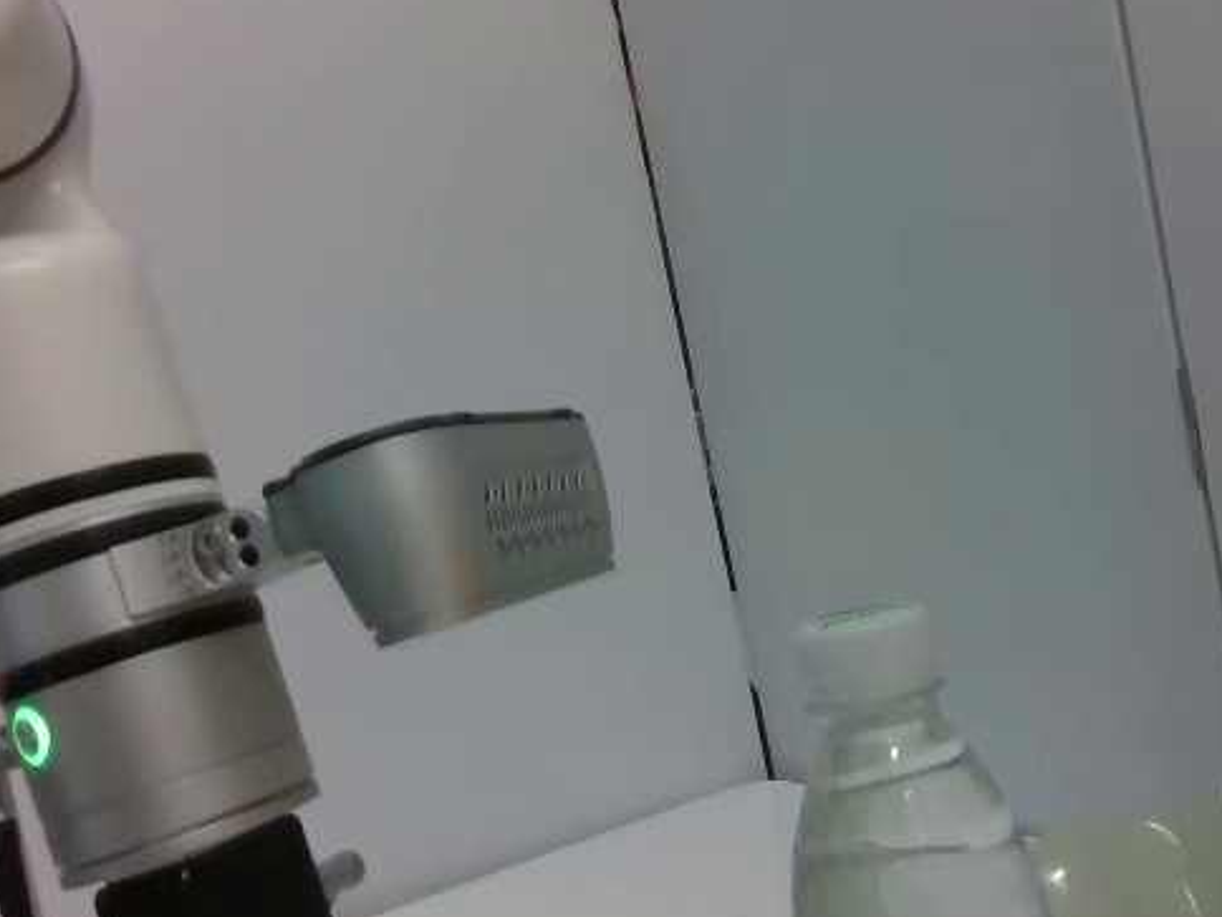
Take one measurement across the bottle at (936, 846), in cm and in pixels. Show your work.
Actual size ≈ 5.2 cm
Endpoints: (794, 871), (1018, 833)
Size in the image = sqrt((1018 - 794)^2 + (871 - 833)^2) = 227 px
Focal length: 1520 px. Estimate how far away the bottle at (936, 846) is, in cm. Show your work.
Depth = focal length * actual size / size in the image = 1520 * 5.2 / 227 = 34.8 cm
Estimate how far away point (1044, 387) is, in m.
0.661
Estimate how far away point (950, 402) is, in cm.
71.9
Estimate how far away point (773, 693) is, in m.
0.930
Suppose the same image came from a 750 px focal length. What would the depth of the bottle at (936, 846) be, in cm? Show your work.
Depth = focal length * actual size / size in the image = 750 * 5.2 / 227 = 17.2 cm
